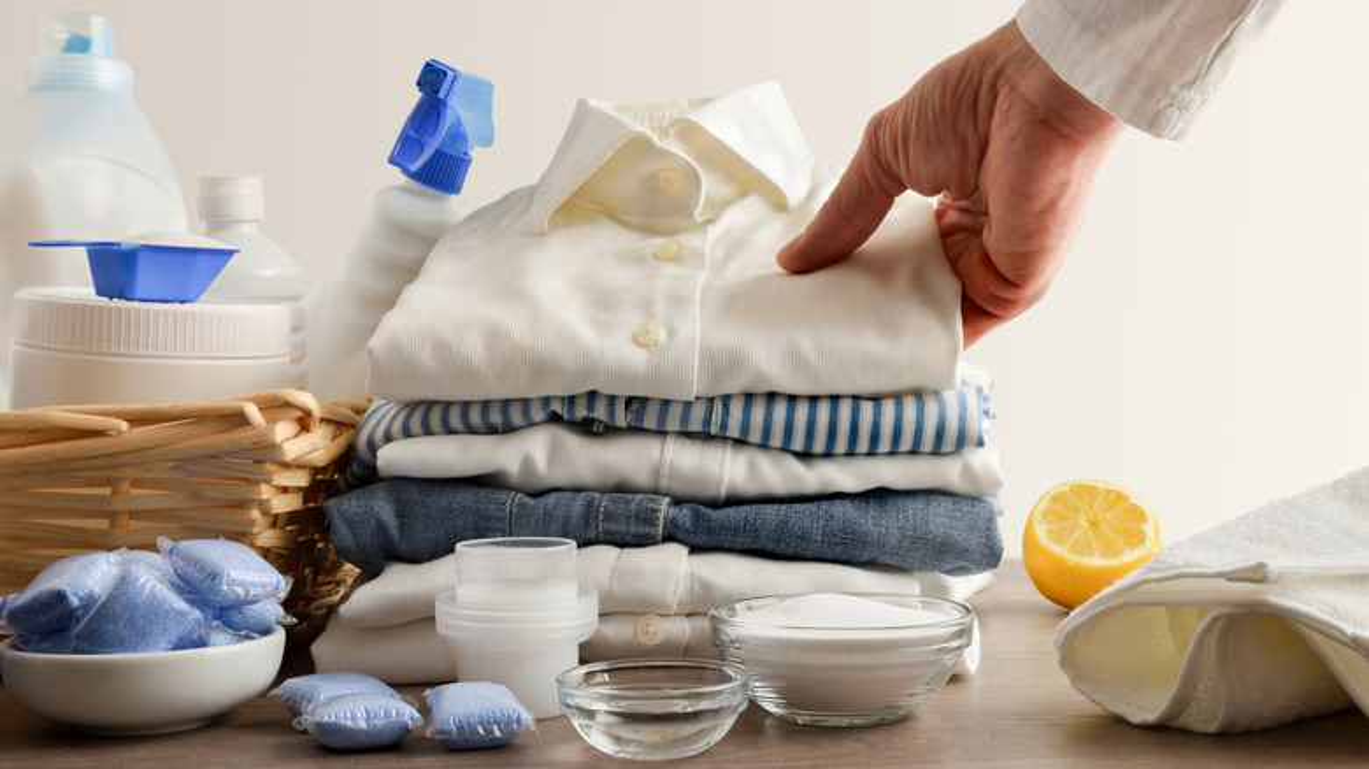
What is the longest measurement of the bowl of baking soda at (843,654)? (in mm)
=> About 99 millimeters
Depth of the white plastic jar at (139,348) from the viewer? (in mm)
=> About 909 millimeters
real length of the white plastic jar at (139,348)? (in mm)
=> About 126 millimeters
